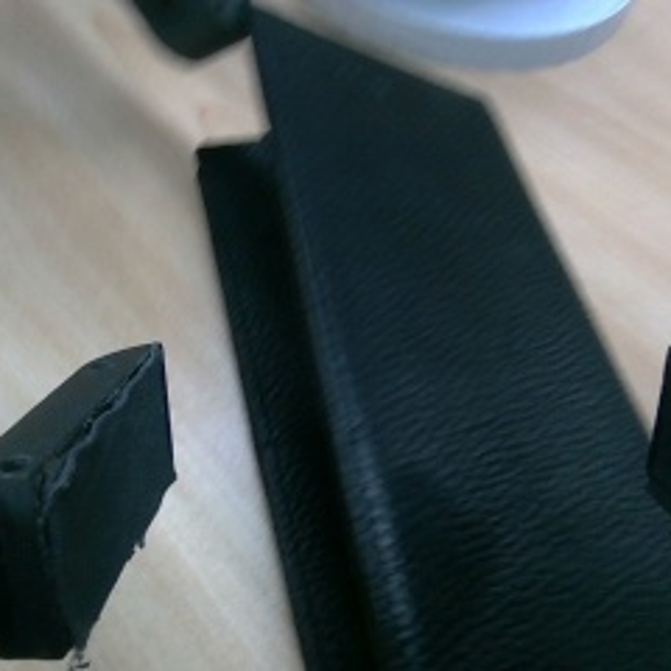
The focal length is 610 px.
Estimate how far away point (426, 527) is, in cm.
11.7
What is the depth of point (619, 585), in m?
0.111
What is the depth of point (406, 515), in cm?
11.6
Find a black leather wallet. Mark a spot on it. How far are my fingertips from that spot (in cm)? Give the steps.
Where the fingertips would meet: pixel (404, 370), depth ~ 11.2 cm
Black leather wallet: pixel (487, 552), depth ~ 11.9 cm
Ahead = object depth - fingertip depth = 11.9 - 11.2 = 0.7 cm
Right of the fingertips ~ 1.7 cm
Down from the fingertips ~ 3.6 cm
Distance = sqrt(ahead**2 + right**2 + down**2) = sqrt(0.7**2 + 1.7**2 + 3.6**2) = 4.0 cm
